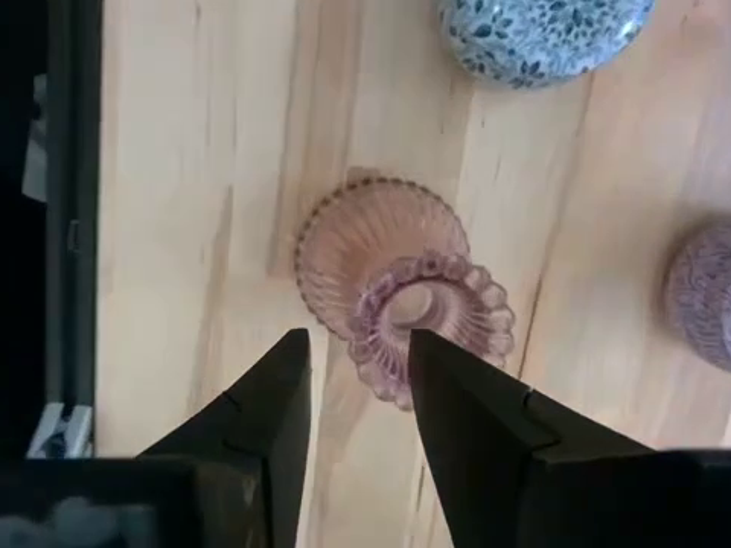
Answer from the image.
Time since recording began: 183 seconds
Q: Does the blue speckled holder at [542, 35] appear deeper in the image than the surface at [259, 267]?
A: No
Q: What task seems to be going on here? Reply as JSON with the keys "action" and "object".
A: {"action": "reaching to grasp", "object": "pink ribbed glass holder"}
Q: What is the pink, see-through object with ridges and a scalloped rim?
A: It looks like a ribbed glass candle holder.
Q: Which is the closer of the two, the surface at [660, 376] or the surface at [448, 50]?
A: Looks like the surface at [448, 50].
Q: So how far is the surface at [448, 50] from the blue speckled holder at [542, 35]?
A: Best guess: 1.5 in.
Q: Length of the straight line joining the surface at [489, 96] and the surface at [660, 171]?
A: It's about 2.9 in.
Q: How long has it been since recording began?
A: 183 seconds
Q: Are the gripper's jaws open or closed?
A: The gripper's jaws are open, with a gap between them.
